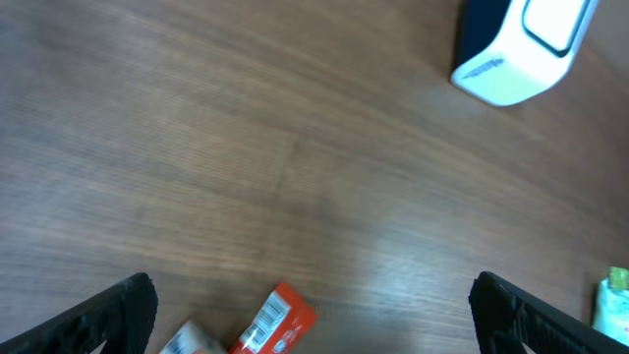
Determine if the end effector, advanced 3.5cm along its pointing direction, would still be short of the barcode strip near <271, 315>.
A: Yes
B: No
A
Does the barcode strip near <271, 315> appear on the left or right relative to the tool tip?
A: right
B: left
B
